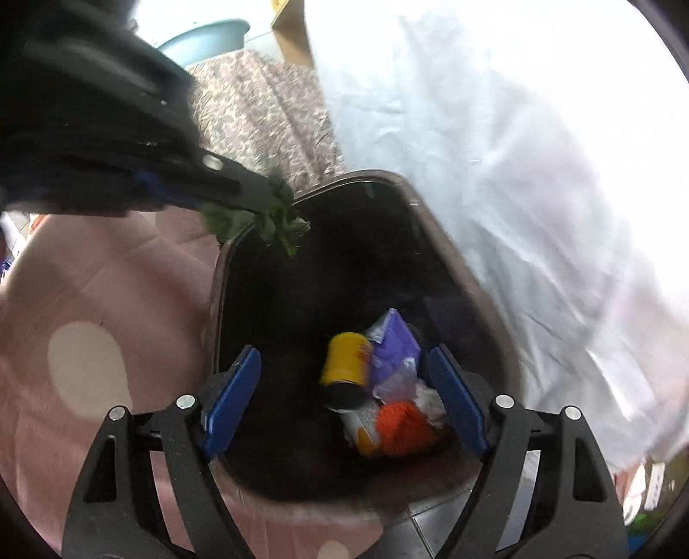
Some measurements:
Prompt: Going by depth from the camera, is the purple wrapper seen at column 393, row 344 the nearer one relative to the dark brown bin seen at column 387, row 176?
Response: No.

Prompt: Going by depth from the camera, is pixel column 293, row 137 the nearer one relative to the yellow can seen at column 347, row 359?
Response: No.

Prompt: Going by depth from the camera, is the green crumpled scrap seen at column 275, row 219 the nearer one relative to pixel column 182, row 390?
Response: Yes.

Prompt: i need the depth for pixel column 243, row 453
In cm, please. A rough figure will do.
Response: 16

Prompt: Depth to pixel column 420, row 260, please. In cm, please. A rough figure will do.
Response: 25

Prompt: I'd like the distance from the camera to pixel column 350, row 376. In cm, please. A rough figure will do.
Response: 34

